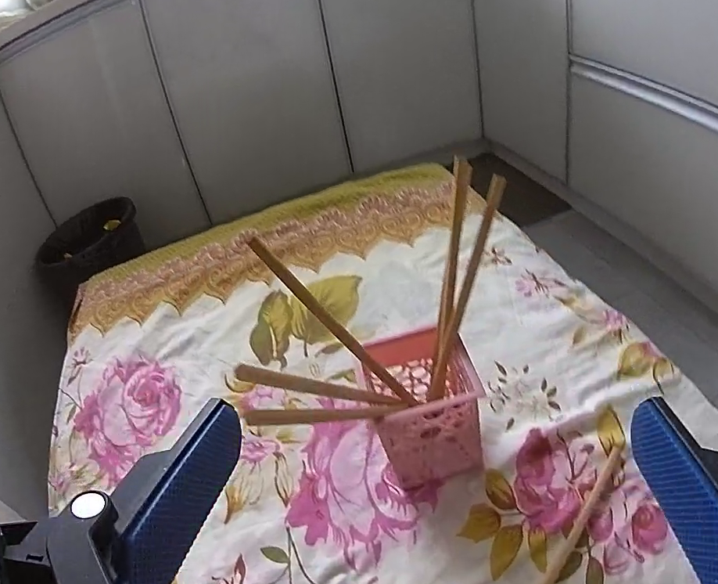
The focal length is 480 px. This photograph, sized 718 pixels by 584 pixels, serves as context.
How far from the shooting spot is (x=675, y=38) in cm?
56.7

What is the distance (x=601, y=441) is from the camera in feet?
1.105

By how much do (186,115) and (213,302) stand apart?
664 millimetres

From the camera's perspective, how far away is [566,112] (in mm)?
929

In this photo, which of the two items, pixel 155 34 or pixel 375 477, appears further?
pixel 155 34

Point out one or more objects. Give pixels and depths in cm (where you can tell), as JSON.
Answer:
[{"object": "black waste bin", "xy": [91, 240]}, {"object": "pink perforated holder", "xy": [431, 412], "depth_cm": 29.5}]

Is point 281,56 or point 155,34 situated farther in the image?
point 281,56

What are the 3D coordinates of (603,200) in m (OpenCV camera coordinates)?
(0.520, -0.196, 0.929)

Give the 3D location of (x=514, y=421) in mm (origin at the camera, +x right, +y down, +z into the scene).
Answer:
(127, 110, 380)

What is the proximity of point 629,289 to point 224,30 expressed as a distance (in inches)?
41.36

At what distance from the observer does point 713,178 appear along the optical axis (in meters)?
0.613

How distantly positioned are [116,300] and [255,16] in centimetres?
72.0

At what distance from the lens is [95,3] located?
0.809 metres

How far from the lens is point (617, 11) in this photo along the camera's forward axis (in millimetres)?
657

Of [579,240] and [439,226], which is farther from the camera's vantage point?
[579,240]

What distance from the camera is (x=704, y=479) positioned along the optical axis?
6.7 cm

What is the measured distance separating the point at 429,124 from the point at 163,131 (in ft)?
2.321

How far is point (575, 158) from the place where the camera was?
97.0cm
